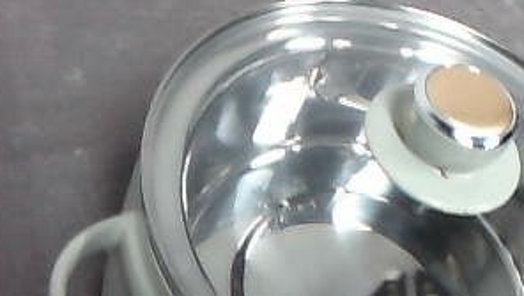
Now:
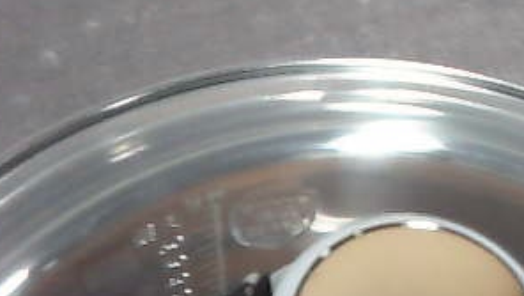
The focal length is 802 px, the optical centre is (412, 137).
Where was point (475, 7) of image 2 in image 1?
out of view
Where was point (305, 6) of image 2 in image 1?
out of view
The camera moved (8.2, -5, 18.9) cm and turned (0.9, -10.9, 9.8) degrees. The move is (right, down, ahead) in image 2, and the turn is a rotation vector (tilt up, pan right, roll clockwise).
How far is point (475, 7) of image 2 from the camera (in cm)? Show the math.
Same point in image 1: out of view, so can't triangulate
Depth by eye: about 50.8 cm
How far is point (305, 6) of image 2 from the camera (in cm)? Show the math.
Same point in image 1: out of view, so can't triangulate
Depth by eye: about 48.9 cm
